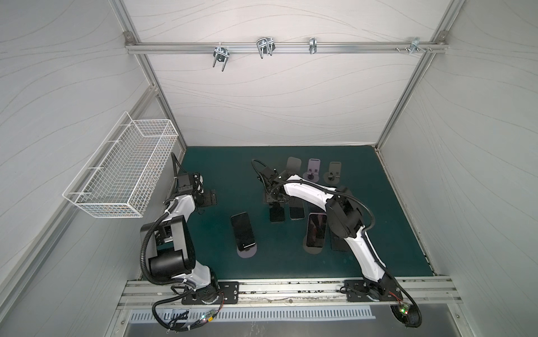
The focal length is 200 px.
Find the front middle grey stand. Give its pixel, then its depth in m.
(310, 250), 0.855 m
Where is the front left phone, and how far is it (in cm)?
(245, 236), 79.8 cm
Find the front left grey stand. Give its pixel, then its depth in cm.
(251, 251), 84.9 cm
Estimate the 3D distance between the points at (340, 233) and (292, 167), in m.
0.478
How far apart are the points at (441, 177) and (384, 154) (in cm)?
46.2
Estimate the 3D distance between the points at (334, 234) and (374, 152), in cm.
79.9
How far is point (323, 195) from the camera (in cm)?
60.6
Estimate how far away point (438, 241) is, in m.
0.841
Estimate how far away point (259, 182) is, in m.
0.829
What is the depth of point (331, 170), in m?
1.033
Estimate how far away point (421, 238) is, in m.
0.941
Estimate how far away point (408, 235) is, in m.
0.901
